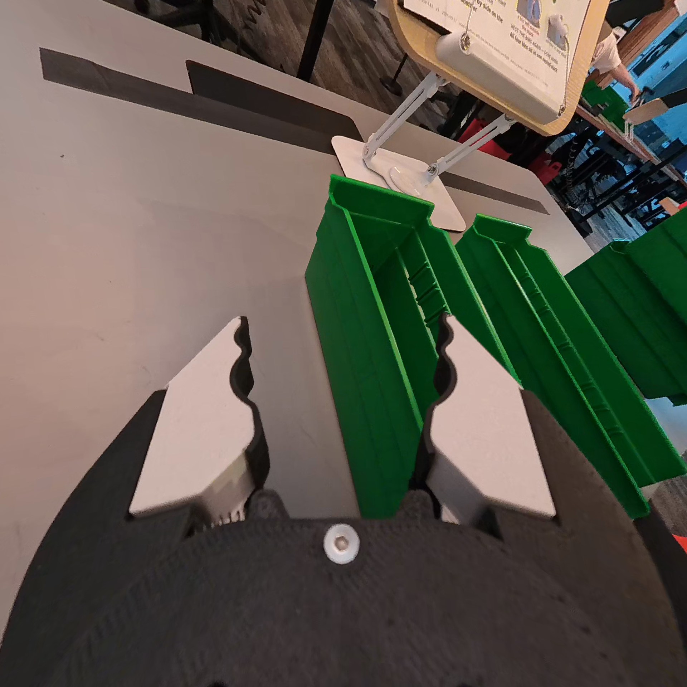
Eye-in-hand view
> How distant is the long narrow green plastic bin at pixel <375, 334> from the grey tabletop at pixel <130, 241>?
approx. 210 mm
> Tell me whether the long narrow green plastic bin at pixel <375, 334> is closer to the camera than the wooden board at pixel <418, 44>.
yes
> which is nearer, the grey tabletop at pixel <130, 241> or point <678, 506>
the grey tabletop at pixel <130, 241>
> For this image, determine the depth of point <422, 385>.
approx. 262 mm
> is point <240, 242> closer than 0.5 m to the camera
yes
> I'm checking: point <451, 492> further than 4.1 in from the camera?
no
